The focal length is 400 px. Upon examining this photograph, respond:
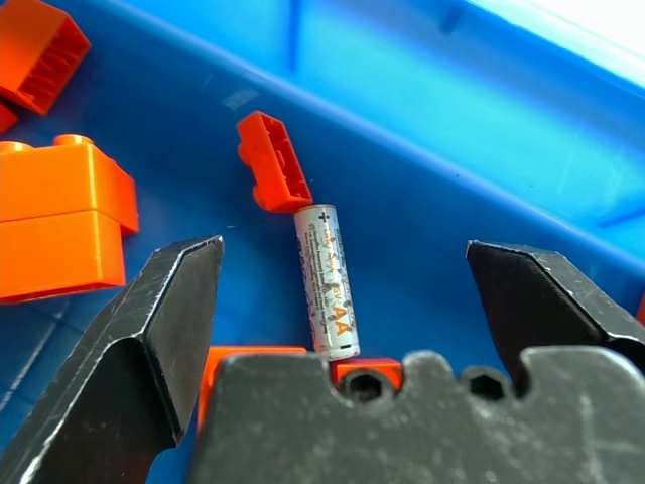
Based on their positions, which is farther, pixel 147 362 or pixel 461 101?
pixel 461 101

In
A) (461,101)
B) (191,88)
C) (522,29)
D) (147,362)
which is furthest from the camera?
(191,88)

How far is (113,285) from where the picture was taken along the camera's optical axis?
0.103 metres

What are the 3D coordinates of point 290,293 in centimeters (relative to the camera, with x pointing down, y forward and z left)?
(1.7, 12.9, 0.9)

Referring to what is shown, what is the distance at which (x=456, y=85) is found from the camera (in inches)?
4.24

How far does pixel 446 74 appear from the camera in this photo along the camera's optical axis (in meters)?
0.105

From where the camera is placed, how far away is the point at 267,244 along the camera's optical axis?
0.430 feet

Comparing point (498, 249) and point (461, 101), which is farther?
point (461, 101)

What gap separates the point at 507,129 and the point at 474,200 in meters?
0.030

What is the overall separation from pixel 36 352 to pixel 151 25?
0.114 meters

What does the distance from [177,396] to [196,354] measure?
0.036 feet

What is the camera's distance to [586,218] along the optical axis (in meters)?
0.133

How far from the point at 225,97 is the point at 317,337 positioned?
8.7 cm

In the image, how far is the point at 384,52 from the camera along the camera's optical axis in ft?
0.355

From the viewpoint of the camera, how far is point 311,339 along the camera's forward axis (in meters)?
0.128

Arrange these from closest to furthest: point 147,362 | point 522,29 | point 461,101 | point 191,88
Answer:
point 147,362 → point 522,29 → point 461,101 → point 191,88

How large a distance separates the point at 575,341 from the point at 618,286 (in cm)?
9.8

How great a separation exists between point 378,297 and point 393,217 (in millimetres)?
28

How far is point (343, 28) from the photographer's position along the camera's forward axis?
10.7cm

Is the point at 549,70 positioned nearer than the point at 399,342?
Yes

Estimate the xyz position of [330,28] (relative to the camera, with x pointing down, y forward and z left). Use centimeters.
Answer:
(-5.9, 10.9, -0.4)

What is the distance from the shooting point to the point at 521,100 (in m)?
0.103

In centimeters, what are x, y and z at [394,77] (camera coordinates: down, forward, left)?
(-4.7, 11.4, -2.2)
